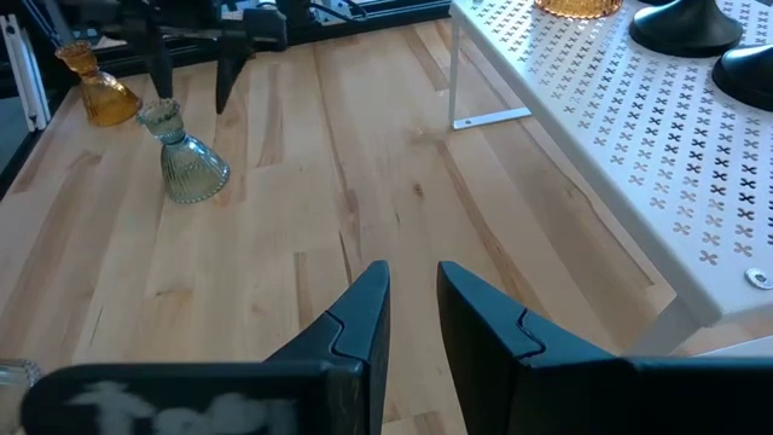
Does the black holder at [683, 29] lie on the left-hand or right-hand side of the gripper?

Right

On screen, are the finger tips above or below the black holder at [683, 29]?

Below

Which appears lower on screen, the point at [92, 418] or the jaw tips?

The point at [92, 418]

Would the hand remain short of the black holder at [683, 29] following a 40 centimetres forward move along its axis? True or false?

False

